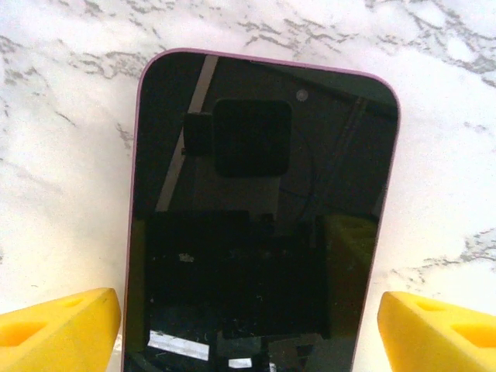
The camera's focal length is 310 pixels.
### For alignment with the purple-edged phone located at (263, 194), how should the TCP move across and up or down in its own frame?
Right by 4 millimeters / up by 35 millimeters

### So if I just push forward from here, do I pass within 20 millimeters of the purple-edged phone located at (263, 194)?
No

